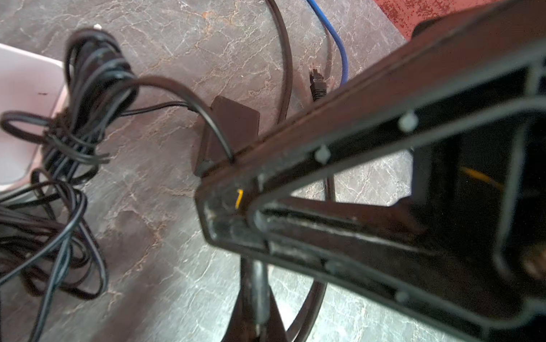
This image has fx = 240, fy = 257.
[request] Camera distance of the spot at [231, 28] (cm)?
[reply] 23.1 centimetres
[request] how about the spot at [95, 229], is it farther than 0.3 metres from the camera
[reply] no
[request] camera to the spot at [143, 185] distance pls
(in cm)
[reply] 14.2 centimetres
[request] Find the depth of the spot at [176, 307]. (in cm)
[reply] 13.1 centimetres
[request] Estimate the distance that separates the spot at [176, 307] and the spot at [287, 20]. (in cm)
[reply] 28.9 centimetres
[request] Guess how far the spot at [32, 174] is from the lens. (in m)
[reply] 0.100 metres
